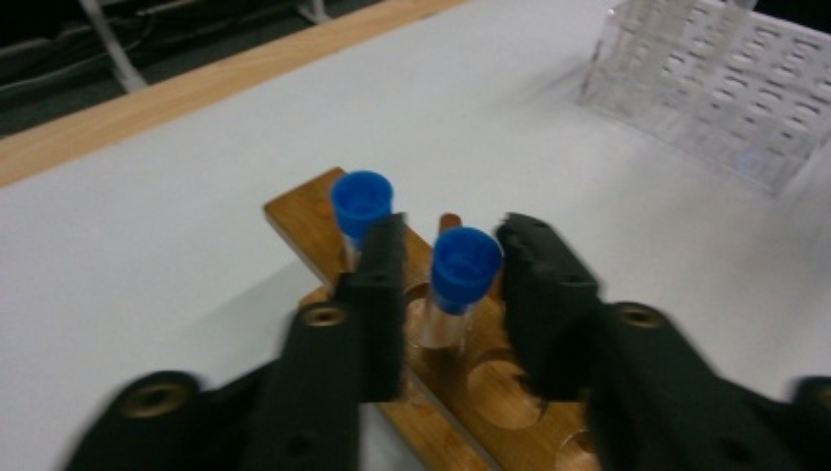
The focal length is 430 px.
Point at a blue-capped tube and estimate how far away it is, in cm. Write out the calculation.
Position in the image: (465, 250)
Endpoints: (431, 285), (483, 294)
Apparent span = sqrt((483 - 431)^2 + (294 - 285)^2) = 53 px
Physical span: about 1.1 cm
Distance = focal length * physical span / apparent span = 430 * 1.1 / 53 = 8.9 cm
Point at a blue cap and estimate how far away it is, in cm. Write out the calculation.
Position in the image: (361, 191)
Endpoints: (337, 222), (383, 179)
Apparent span = sqrt((383 - 337)^2 + (222 - 179)^2) = 63 px
Physical span: about 1.5 cm
Distance = focal length * physical span / apparent span = 430 * 1.5 / 63 = 10.2 cm
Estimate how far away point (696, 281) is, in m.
0.242
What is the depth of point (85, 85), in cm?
145.2
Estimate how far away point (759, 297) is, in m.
0.236
